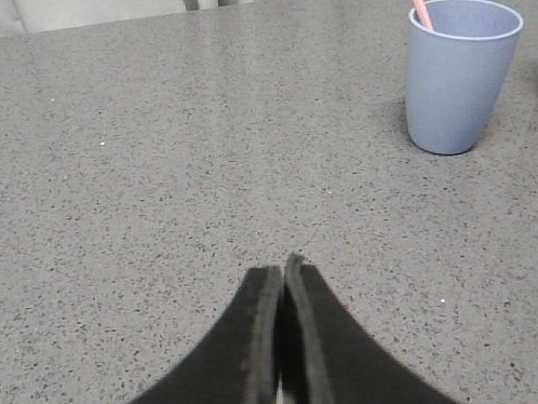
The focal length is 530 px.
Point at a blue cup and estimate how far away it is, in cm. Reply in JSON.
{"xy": [458, 62], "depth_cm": 36.6}
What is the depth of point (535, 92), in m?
0.503
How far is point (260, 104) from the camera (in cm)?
50.3
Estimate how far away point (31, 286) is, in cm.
33.4
